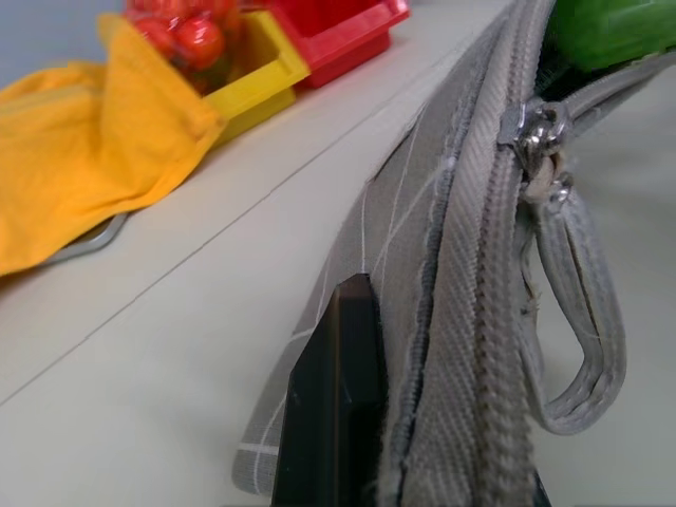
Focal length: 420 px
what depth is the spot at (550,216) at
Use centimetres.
7.1 centimetres

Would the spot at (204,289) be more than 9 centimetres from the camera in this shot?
Yes

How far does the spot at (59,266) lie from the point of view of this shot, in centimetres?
30.6 centimetres

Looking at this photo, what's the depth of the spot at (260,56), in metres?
0.384 metres

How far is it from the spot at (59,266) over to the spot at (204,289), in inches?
6.1 inches

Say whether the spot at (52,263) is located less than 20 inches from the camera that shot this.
Yes

